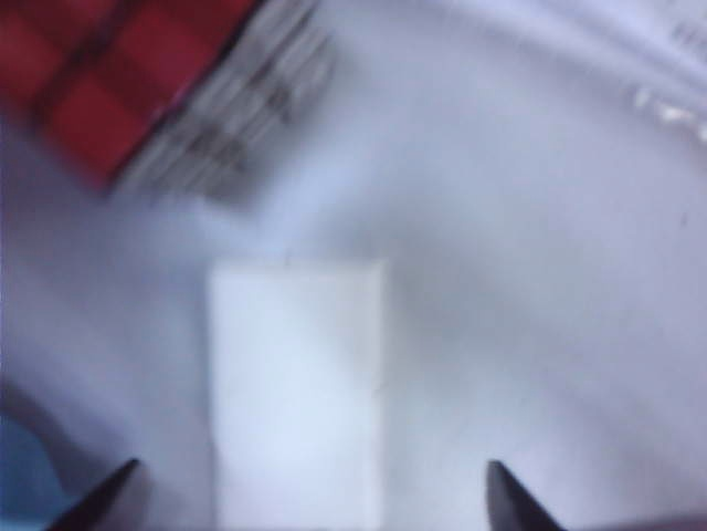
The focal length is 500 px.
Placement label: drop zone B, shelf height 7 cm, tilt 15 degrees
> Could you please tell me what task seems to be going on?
Possibly reaching to grasp an object
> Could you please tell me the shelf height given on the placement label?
7 cm
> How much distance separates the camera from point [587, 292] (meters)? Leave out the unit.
0.147
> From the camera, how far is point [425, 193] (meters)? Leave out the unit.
0.146
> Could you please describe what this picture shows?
A blurry close-up looks down on a pale surface with a white rectangular object in the lower middle, a red and grey checked item at the upper left, something blue at the lower left, and dark gripper tips at the bottom edge.
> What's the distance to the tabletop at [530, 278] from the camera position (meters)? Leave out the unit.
0.147
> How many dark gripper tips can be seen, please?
Two
